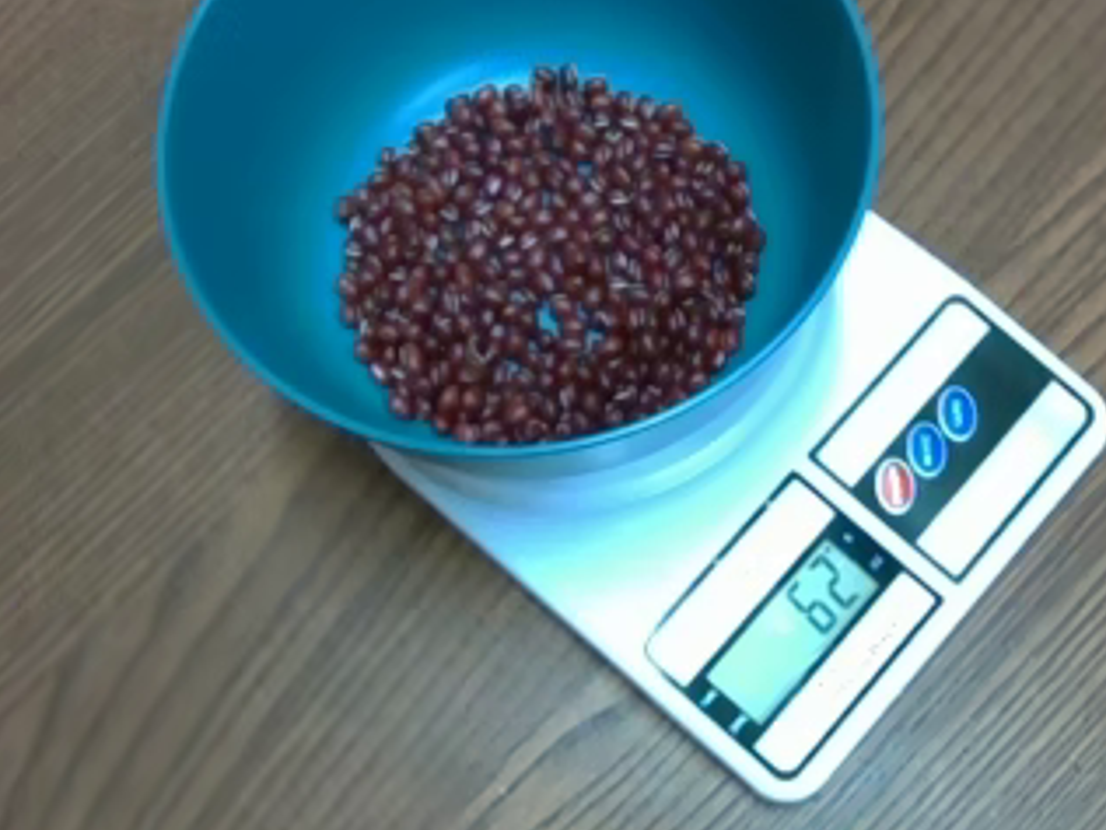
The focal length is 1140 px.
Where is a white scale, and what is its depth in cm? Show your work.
Position in the image: (771, 555)
Edges: (585, 636), (923, 252)
Apparent size = √((923 − 585)² + (636 − 252)²) = 512 px
Actual size ≈ 15.0 cm
Depth = focal length × actual size ÷ apparent size = 1140 × 15.0 ÷ 512 = 33.4 cm
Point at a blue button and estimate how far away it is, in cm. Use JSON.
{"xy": [957, 407], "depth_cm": 32.7}
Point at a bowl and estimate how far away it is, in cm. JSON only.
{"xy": [351, 29], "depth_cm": 30.2}
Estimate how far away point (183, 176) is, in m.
0.262
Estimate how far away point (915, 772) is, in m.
0.320
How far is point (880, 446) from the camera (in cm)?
32.3
